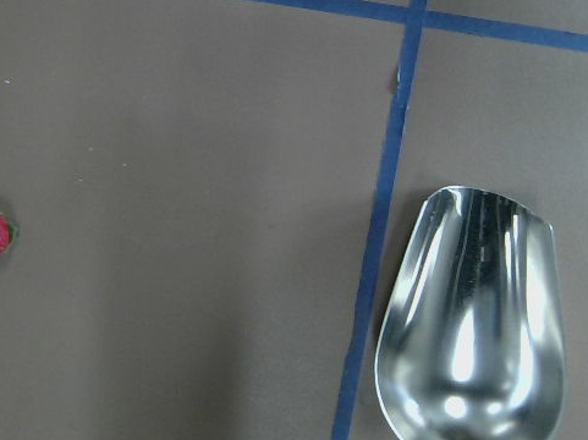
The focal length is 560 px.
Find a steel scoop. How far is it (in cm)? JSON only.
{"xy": [471, 355], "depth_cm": 31.1}
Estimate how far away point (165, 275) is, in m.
0.35
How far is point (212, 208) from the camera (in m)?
0.34
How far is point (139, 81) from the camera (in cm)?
34.7
